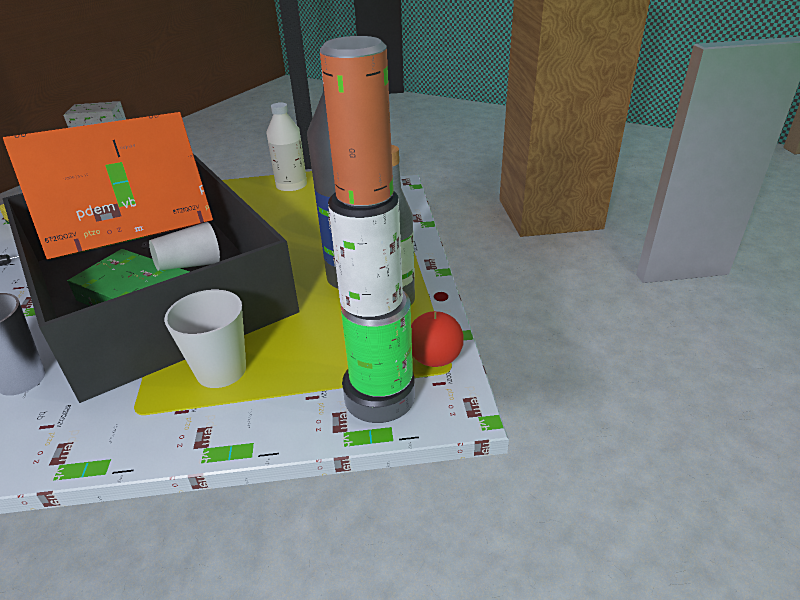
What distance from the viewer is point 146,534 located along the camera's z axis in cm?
134.1

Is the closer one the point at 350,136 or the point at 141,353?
the point at 350,136

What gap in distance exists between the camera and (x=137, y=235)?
82.3cm

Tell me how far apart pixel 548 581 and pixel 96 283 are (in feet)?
3.437

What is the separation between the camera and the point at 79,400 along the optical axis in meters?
0.705

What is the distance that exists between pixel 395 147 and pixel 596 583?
1.016 m

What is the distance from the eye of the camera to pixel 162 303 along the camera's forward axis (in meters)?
0.706

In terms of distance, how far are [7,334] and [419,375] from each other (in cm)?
49.1

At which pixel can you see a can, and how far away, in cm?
(367,256), 53.8 cm

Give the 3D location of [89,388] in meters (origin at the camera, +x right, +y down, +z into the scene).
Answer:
(-0.379, 0.108, 0.705)

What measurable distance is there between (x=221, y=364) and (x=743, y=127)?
174.3 cm

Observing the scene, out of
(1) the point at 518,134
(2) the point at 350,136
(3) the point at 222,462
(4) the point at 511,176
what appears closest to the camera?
(2) the point at 350,136

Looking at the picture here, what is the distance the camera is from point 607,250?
2.248 metres

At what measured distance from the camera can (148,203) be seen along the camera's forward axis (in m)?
0.829

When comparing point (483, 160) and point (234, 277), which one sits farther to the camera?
point (483, 160)

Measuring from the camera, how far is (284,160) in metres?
1.122

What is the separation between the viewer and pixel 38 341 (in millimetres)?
810

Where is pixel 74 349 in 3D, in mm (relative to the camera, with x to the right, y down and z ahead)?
(-378, 57, 670)
